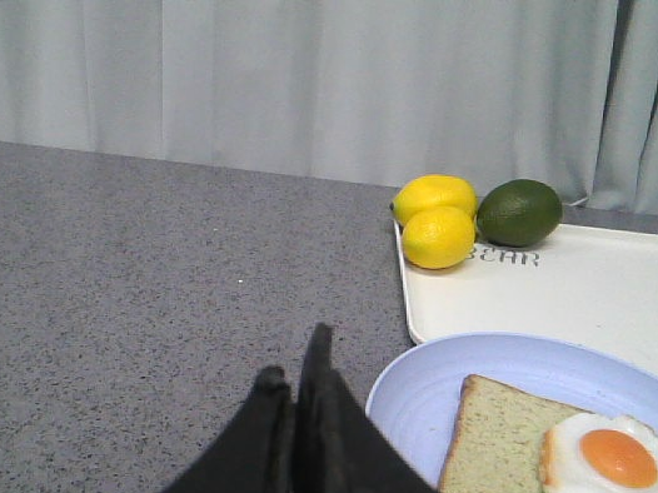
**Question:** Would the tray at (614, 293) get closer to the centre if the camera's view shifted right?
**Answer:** yes

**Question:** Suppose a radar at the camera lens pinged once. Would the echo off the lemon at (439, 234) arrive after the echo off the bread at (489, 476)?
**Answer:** yes

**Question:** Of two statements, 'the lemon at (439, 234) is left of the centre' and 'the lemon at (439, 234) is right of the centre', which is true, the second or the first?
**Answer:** the second

